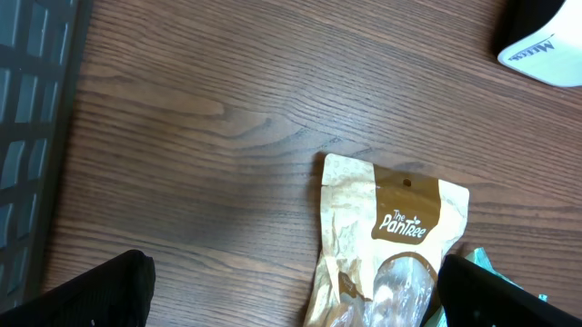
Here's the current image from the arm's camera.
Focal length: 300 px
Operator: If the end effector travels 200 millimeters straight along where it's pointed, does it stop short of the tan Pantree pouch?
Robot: no
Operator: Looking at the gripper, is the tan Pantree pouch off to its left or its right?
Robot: The tan Pantree pouch? right.
